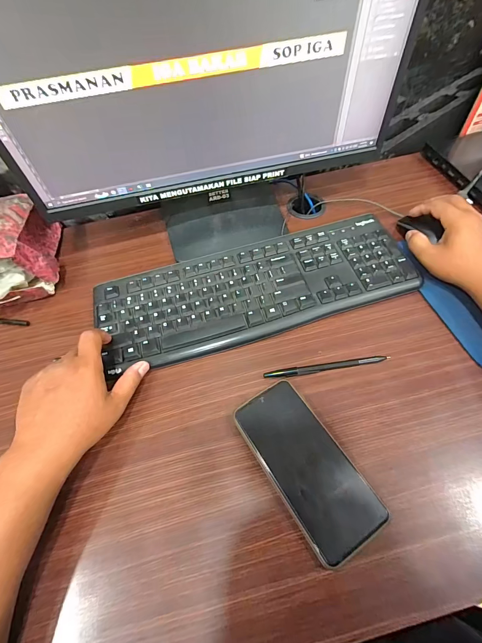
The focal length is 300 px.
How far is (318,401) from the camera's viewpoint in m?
0.346

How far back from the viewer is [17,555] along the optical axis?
249 millimetres

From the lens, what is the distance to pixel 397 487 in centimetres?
29.8

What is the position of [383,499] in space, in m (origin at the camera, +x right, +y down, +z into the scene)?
(0.139, 0.173, 0.294)

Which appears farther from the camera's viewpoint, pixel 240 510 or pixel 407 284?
pixel 407 284

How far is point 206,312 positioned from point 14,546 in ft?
0.933

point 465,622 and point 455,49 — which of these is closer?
point 465,622

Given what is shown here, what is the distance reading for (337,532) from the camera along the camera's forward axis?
0.276 meters

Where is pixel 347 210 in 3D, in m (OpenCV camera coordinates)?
(0.179, -0.186, 0.510)

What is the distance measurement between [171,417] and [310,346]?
18.9cm

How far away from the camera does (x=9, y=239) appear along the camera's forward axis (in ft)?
1.310

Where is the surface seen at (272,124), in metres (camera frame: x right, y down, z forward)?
(0.064, -0.404, 0.620)

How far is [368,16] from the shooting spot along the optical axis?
0.329 metres

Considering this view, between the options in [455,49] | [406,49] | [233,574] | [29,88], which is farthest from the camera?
[455,49]

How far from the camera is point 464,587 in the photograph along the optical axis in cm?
25.9

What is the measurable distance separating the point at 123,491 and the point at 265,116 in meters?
0.687

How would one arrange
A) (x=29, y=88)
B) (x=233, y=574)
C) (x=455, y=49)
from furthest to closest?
(x=455, y=49) → (x=29, y=88) → (x=233, y=574)

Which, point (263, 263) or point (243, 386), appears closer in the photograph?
point (243, 386)

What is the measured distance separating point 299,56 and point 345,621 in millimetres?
557

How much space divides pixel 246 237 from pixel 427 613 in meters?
0.465

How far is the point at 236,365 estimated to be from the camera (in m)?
0.376

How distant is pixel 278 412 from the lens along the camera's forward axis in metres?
0.334

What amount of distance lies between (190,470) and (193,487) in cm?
1.6
